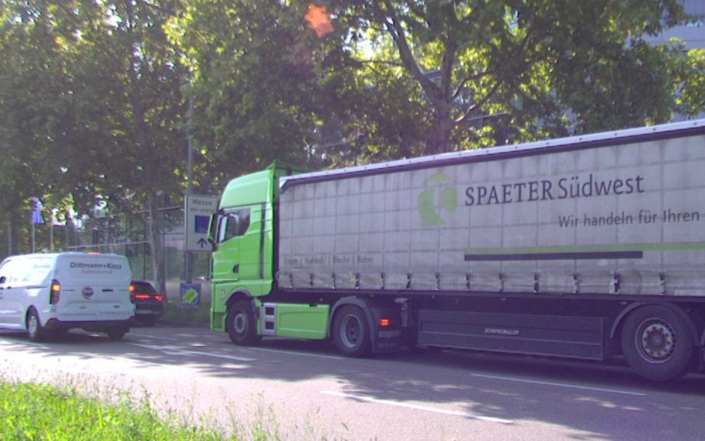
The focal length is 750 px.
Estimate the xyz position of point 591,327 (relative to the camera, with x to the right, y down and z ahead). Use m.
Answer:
(3.34, 1.44, 10.03)

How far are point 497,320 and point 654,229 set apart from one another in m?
2.96

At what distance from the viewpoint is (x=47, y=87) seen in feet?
87.6

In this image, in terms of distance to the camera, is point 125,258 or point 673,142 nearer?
point 673,142

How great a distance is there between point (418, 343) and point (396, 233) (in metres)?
1.91

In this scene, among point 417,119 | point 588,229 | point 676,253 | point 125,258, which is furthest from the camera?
point 417,119

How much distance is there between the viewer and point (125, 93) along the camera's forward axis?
97.0 feet

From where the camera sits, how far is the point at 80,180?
33354mm

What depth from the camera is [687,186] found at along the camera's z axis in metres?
9.19

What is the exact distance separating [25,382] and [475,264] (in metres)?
6.49

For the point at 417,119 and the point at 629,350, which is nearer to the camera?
the point at 629,350

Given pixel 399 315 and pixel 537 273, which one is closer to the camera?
pixel 537 273

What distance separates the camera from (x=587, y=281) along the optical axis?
1013 centimetres

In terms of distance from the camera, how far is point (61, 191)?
3883 centimetres

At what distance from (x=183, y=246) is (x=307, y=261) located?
11707 millimetres

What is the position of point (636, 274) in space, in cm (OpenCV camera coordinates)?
(382, 70, 961)

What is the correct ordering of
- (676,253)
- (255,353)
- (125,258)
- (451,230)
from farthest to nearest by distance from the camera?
(125,258) → (255,353) → (451,230) → (676,253)

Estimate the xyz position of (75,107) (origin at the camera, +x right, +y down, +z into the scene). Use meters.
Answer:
(-9.01, -3.59, 26.16)

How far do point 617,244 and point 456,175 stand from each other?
3.17m

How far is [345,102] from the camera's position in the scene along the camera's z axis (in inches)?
813

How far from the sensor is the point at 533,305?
1147cm

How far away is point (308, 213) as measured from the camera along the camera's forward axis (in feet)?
48.8

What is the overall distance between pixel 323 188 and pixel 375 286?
7.85ft
